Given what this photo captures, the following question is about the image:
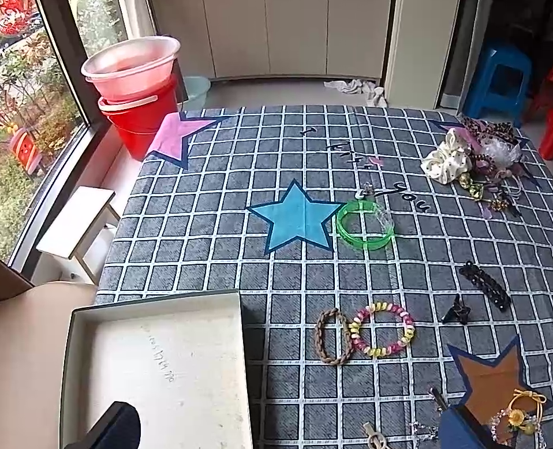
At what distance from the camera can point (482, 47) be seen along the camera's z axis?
141.6 centimetres

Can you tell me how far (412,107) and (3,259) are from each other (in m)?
1.954

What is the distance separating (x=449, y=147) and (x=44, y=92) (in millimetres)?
1389

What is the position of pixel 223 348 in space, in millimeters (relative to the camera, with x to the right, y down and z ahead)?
(-58, 134, 367)

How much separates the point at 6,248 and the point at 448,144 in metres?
1.315

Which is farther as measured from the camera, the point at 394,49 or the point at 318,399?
the point at 394,49

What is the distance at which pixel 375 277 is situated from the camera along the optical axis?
419 millimetres

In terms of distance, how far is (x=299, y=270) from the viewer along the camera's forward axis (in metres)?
0.430

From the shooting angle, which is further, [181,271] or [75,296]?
[75,296]

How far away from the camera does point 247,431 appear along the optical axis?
12.04 inches

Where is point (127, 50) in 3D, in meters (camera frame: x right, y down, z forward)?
(-0.647, -0.809, 1.360)

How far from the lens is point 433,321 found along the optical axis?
1.236ft

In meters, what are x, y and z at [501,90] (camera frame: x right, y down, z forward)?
(1.171, -0.792, 1.552)

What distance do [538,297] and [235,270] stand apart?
0.415 metres

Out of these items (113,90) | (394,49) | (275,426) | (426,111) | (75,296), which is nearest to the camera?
(275,426)

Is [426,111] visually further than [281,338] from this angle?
Yes

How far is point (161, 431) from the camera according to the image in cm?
30.7

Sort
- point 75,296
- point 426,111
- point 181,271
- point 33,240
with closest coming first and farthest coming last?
point 181,271, point 75,296, point 426,111, point 33,240

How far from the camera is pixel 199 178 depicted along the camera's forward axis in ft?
1.824

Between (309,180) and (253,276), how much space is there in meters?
0.186

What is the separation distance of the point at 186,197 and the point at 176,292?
0.167 m

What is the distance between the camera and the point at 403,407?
0.316m

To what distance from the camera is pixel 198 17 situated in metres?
1.548
